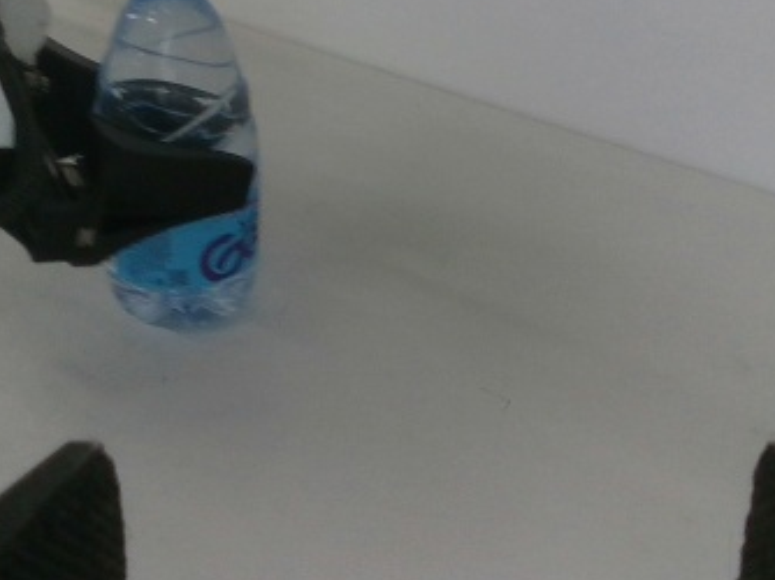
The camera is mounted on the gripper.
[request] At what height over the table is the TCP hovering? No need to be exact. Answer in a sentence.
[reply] The drop is 23 centimetres.
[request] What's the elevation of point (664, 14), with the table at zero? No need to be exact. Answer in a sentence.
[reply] Its height is 8 centimetres.
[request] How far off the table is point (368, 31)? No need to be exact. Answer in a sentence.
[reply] It's 2 centimetres up.
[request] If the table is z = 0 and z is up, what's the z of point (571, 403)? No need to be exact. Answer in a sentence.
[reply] Its height is 0 centimetres.
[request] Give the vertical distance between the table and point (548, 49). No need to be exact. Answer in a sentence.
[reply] It's 4 centimetres up.
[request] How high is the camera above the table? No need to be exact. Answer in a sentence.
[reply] It's 32 centimetres up.
